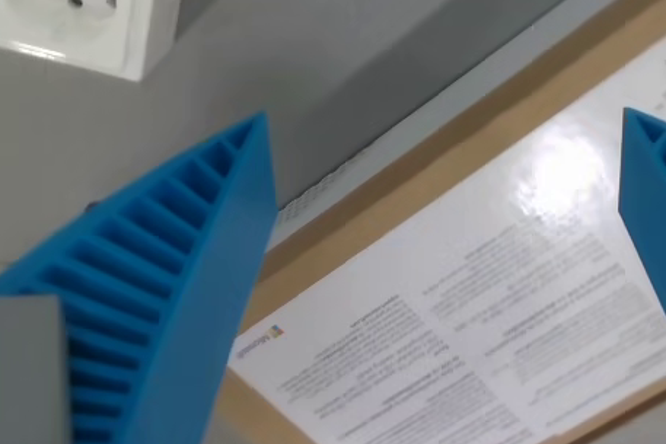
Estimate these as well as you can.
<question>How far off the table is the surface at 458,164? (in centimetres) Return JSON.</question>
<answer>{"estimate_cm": 6}</answer>
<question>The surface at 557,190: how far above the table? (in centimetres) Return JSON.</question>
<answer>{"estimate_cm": 6}</answer>
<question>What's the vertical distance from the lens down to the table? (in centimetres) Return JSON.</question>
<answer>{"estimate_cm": 36}</answer>
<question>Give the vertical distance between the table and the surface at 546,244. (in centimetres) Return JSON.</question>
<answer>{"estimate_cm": 6}</answer>
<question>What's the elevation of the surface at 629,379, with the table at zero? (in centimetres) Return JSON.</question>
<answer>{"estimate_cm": 6}</answer>
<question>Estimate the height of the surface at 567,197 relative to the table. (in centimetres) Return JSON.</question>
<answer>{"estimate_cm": 6}</answer>
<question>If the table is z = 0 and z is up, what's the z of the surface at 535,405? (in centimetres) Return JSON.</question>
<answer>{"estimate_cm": 6}</answer>
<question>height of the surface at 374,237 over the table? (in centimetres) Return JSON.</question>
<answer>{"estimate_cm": 6}</answer>
